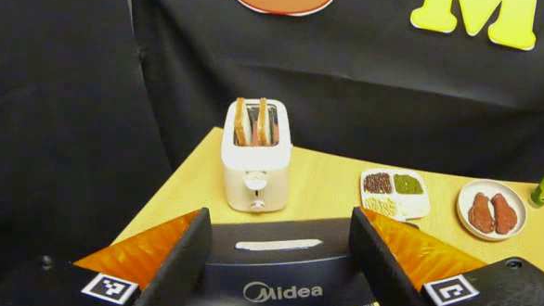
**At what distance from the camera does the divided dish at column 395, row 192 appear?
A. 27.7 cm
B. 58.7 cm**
B

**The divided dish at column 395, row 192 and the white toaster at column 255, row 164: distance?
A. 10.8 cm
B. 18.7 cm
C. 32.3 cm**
C

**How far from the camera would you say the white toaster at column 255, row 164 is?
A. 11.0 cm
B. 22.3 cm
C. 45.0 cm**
C

